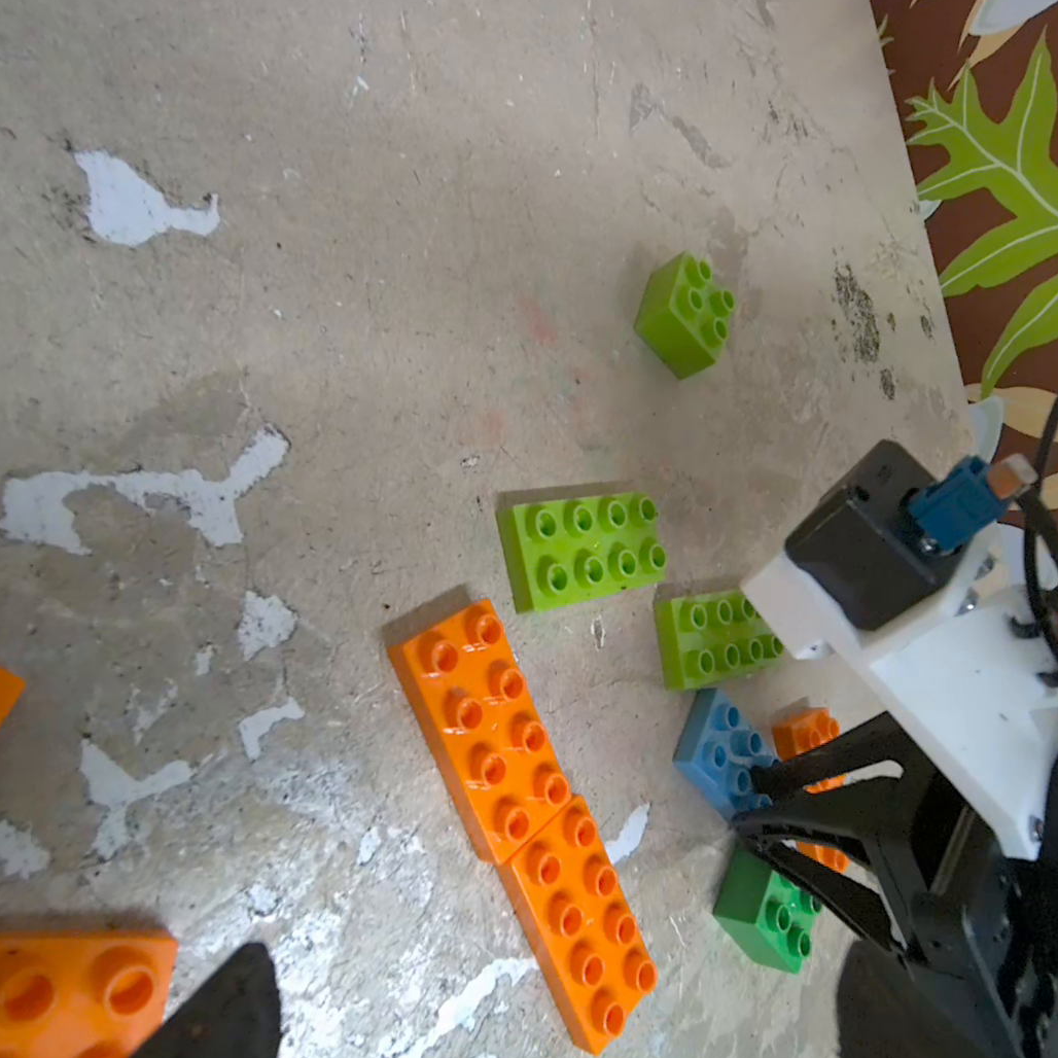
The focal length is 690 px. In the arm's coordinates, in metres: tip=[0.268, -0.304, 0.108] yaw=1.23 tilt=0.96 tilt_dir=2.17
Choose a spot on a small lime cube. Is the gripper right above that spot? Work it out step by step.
Small lime cube: pixel (686, 313)
Where the gripper would land: (305, 900)
Offset right in the picture ≈ 0.119 m
Offset up in the picture ≈ 0.190 m
Picture right, in the arm's axes = (cos(yaw), sin(yaw)) = (cos(1.23), sin(1.23)) = (0.334, 0.942)
Picture up, in the arm's axes = (-sin(yaw), cos(yaw)) = (-0.942, 0.334)
Move = offset right × picture right + offset up × picture up = 0.119 × (0.334, 0.942) + 0.190 × (-0.942, 0.334) = (-0.139, 0.176) m
Target = tip + move = (0.268, -0.304) + (-0.139, 0.176) = (0.129, -0.128) m
Length of the move = √((-0.139)² + 0.176²) = 0.224 m
Lined up (within 0.02 m)? 0.224 ≥ 0.02, so no
